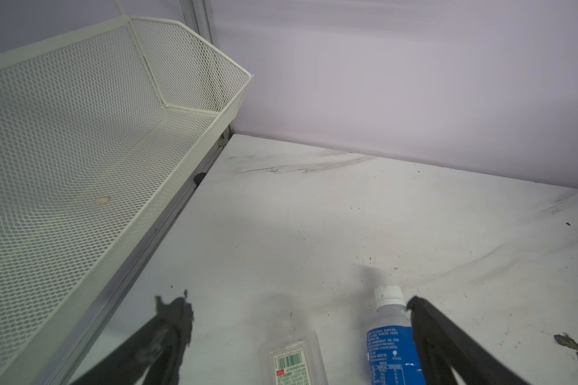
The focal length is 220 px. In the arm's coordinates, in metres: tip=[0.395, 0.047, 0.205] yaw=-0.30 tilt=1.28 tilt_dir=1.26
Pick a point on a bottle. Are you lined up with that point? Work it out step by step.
Bottle: at (391, 351)
Going straight down, the gripper lands at: (296, 368)
Gap right in the image ≈ 0.083 m
Gap up in the image ≈ 0.012 m
Image right, in the arm's axes = (cos(yaw), sin(yaw)) = (cos(-0.30), sin(-0.30)) = (0.955, -0.296)
Image up, in the arm's axes = (-sin(yaw), cos(yaw)) = (0.296, 0.955)
Move = gap right * image right + gap up * image up = 0.083 * (0.955, -0.296) + 0.012 * (0.296, 0.955) = (0.083, -0.013) m
Target = tip + move = (0.395, 0.047) + (0.083, -0.013) = (0.478, 0.034) m
Length of the move = sqrt(0.083^2 + (-0.013)^2) = 0.084 m
Lined up (within 0.02 m)? 0.084 >= 0.02, so no
